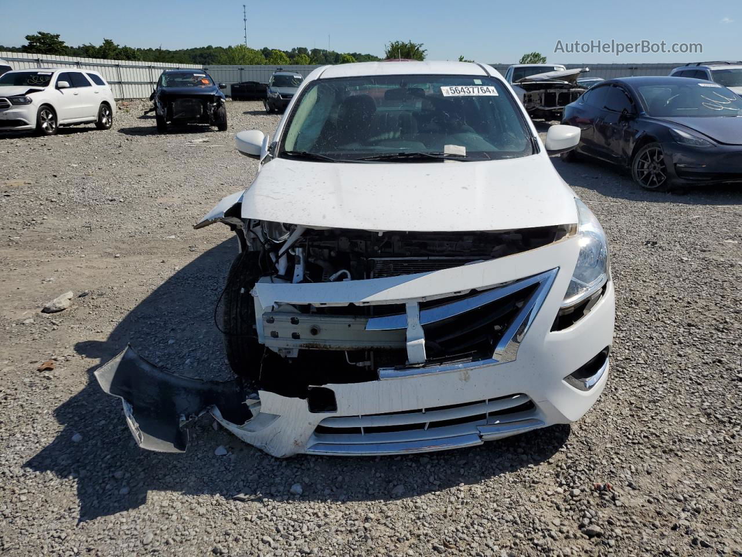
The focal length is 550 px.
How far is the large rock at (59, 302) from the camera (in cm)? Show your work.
Edge pixels: (41, 312), (73, 293)
True size ≈ 29.0 cm
Apparent size = √((73 − 41)² + (312 − 293)²) = 37 px
Distance = focal length × true size / apparent size = 550 × 29.0 / 37 = 431.1 cm
